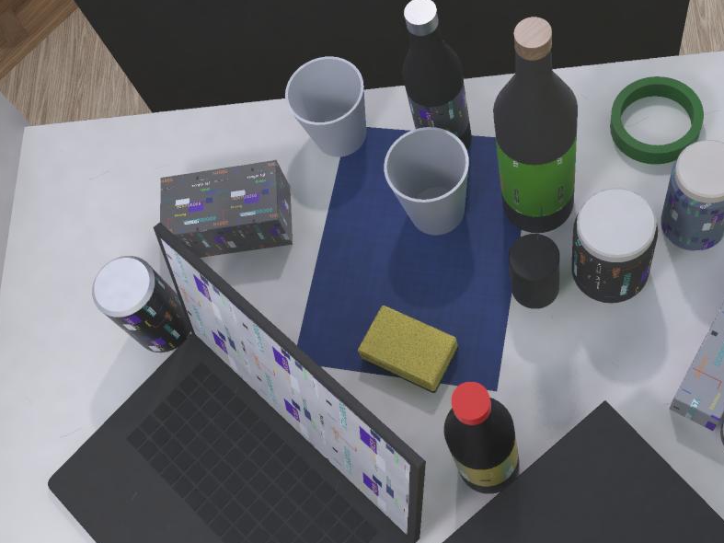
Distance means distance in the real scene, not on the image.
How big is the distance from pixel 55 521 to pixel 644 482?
593 millimetres

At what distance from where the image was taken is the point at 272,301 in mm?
1069

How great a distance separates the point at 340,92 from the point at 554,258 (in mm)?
331

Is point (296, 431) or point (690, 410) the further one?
point (296, 431)

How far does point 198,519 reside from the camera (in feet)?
3.204

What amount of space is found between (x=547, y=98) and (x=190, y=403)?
481 mm

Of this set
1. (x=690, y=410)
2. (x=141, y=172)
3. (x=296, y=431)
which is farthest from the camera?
(x=141, y=172)

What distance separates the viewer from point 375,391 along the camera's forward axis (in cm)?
100.8

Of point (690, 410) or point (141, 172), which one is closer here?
point (690, 410)

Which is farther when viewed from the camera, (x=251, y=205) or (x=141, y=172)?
(x=141, y=172)

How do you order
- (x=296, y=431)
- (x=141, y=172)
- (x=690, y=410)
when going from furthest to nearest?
(x=141, y=172), (x=296, y=431), (x=690, y=410)

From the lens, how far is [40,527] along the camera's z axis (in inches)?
39.98

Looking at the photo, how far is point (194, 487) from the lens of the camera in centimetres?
99.0

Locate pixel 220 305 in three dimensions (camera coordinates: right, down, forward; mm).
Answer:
(-129, 31, 888)

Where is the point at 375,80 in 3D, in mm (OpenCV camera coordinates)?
(23, -320, 1637)

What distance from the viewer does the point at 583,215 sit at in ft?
3.006

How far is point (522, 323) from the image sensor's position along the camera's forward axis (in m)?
1.008

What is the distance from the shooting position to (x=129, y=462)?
1.013 metres

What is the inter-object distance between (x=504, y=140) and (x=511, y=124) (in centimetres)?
2.5

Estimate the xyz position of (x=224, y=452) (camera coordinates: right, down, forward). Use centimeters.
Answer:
(-14.0, 18.5, 99.8)

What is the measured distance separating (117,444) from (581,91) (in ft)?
2.098

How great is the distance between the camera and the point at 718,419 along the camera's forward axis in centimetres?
89.6

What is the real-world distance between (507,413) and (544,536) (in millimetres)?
123
